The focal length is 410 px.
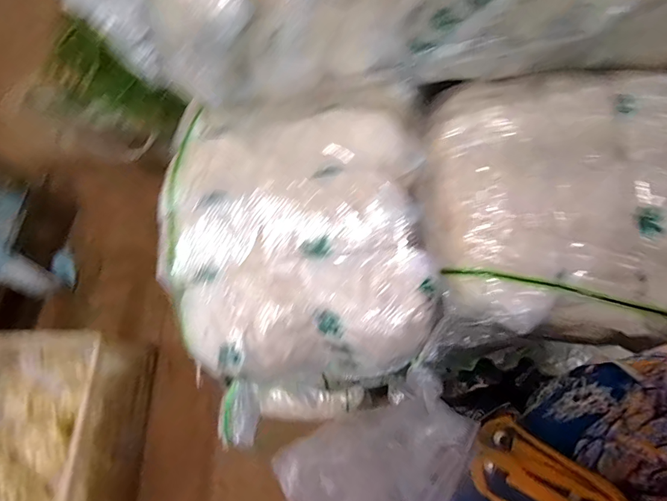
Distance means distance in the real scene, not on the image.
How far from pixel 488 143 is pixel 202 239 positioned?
29.0cm

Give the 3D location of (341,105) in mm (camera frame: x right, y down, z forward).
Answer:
(7, -145, 405)

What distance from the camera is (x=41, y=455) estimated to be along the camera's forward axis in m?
0.943

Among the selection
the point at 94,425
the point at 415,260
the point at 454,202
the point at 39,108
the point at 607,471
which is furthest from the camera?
the point at 39,108

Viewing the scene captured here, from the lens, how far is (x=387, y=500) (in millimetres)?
467

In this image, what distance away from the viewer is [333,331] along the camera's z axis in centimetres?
37.6

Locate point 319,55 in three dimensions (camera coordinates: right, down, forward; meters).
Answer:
(-0.013, -0.173, 0.361)

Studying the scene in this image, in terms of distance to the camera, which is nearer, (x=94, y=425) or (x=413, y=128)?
(x=413, y=128)

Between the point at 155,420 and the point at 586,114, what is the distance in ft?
4.368

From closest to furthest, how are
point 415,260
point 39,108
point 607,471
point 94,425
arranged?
point 607,471 → point 415,260 → point 94,425 → point 39,108

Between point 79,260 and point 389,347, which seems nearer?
point 389,347

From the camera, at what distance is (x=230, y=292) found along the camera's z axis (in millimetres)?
374

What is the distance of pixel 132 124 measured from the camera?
1.254 m

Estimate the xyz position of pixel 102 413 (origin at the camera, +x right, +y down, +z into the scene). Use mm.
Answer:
(-630, 445, 1105)

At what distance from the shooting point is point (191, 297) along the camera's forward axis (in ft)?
1.261

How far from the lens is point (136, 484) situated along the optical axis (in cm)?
115.4

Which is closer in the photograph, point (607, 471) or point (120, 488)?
point (607, 471)

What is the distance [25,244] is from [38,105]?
0.459m

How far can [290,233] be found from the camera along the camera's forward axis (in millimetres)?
375

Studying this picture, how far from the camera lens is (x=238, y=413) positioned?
0.465 meters

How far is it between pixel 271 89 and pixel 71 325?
50.77 inches

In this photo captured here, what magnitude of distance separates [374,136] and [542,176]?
159mm
